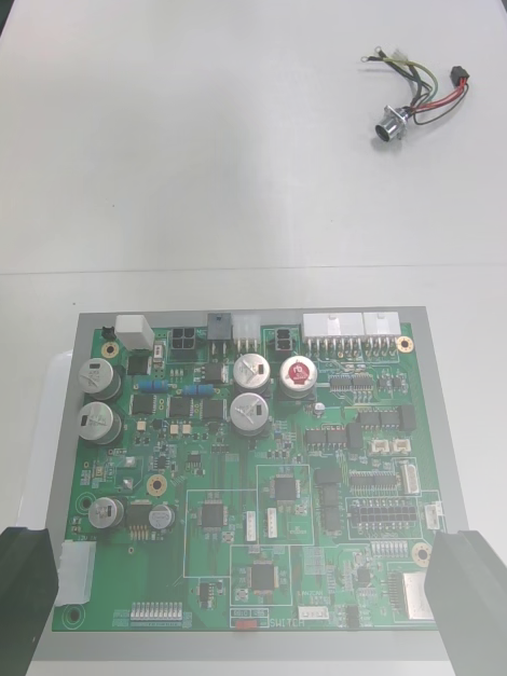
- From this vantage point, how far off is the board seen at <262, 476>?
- 201 mm.
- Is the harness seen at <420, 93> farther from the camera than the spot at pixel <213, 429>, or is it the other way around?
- The harness seen at <420, 93>.
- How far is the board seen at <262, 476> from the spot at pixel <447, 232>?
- 348 mm.
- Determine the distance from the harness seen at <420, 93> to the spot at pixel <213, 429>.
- 521 mm.
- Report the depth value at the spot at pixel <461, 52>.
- 563 mm.
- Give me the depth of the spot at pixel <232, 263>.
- 419 mm.
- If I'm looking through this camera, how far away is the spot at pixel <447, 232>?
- 433 mm.
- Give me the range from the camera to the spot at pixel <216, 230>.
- 438 mm.
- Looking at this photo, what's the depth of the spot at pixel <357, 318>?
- 222 mm.
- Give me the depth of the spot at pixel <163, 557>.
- 188 mm.
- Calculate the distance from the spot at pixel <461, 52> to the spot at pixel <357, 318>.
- 551 mm.
